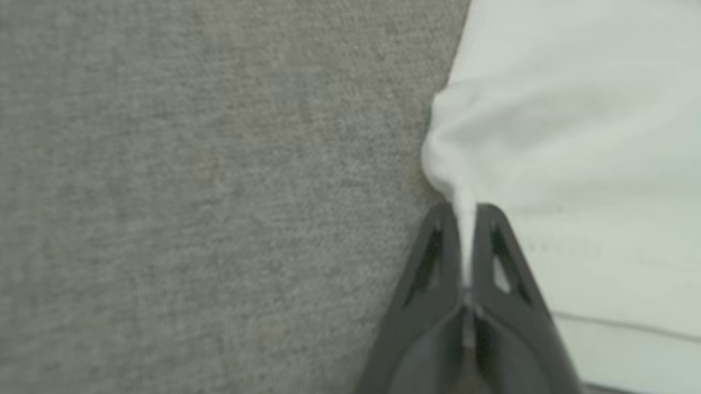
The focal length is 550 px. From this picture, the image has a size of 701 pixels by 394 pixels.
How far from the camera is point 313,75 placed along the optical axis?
0.377 feet

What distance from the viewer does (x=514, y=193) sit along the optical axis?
0.10 meters

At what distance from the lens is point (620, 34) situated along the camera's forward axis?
0.12 m

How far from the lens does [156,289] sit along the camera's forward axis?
0.308ft

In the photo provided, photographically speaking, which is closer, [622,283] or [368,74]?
[622,283]

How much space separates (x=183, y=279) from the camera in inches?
3.73

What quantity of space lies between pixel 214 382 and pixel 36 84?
65 millimetres

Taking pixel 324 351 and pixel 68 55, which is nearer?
pixel 324 351

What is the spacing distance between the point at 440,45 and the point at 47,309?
8.5 centimetres

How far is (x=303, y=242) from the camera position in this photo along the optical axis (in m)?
0.10

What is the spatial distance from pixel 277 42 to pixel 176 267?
5.1 cm

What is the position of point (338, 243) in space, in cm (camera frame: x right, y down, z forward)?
(-0.2, 0.8, 9.7)

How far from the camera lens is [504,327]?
0.240 feet

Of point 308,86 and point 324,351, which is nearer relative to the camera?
point 324,351

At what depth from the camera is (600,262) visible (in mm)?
95

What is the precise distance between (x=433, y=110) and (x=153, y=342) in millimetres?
61

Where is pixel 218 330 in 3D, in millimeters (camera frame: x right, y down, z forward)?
(-19, 20, 91)

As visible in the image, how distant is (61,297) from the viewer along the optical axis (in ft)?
0.31

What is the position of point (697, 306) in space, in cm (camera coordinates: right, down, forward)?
(6.2, 2.0, 9.1)

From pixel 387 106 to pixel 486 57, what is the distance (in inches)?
0.99
